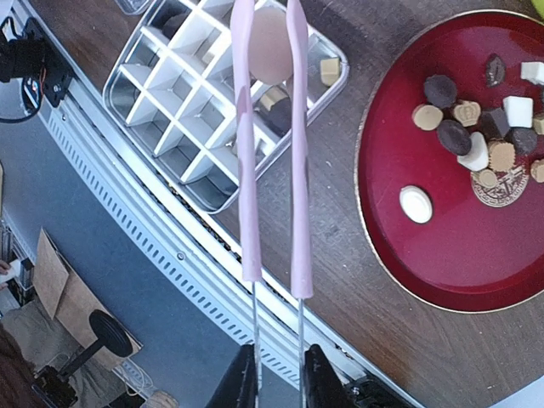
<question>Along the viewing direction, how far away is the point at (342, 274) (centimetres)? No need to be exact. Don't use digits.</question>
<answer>thirty-one centimetres</answer>
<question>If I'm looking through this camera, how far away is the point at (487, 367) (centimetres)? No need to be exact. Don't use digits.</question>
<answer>twenty-nine centimetres</answer>
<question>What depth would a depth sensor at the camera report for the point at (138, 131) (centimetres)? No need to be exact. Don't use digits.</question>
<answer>twenty-seven centimetres</answer>
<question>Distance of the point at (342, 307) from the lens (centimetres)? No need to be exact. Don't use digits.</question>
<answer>thirty-two centimetres</answer>
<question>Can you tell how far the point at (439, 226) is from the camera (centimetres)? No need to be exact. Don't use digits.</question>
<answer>twenty-six centimetres</answer>
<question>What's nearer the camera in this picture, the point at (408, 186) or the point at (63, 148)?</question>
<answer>the point at (408, 186)</answer>
